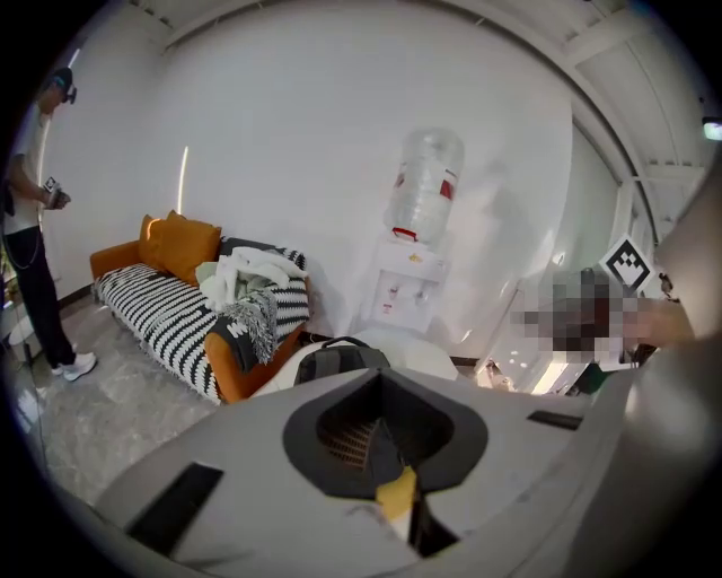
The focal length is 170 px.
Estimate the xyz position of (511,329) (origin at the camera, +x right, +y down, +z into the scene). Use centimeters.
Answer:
(101.3, 31.9, 98.8)

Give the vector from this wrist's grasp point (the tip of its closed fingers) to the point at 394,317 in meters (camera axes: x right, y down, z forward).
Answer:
(0.099, 0.090, 0.609)

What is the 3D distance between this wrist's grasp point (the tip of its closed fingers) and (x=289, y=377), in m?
0.510

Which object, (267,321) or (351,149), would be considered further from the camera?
(351,149)

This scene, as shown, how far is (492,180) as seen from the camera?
2.458 ft

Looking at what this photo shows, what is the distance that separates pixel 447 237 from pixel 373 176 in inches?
19.93

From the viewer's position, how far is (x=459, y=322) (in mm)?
1061

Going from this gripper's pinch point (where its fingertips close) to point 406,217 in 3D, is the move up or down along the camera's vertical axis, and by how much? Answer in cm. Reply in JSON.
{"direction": "up", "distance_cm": 31.2}

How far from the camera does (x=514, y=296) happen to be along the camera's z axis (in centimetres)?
98.5

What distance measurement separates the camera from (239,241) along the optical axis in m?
0.863

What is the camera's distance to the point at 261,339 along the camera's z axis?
1.535 ft

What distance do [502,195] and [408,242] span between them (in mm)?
732

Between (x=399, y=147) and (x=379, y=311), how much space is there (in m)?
0.813

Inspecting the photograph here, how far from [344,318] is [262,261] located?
595 mm

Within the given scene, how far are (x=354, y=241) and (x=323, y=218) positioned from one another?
20.8 cm

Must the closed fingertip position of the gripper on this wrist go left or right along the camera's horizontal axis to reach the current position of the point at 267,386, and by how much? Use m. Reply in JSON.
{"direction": "left", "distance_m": 0.328}

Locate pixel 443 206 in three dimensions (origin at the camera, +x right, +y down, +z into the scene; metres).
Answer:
(0.281, -0.297, 0.581)

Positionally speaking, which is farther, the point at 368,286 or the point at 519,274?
the point at 519,274

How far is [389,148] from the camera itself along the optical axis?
28.41 inches

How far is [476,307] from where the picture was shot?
1025 millimetres

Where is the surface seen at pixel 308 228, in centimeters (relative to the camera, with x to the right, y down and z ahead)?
(-33.1, -30.5, 87.1)

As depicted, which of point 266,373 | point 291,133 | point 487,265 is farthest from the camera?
point 487,265

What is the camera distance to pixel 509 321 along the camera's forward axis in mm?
1021

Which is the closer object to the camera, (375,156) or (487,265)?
(375,156)

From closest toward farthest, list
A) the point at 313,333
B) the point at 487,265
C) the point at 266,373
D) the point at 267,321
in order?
the point at 267,321, the point at 266,373, the point at 487,265, the point at 313,333

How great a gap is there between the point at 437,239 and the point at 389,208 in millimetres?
238

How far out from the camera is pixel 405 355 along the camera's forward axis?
1.944 ft
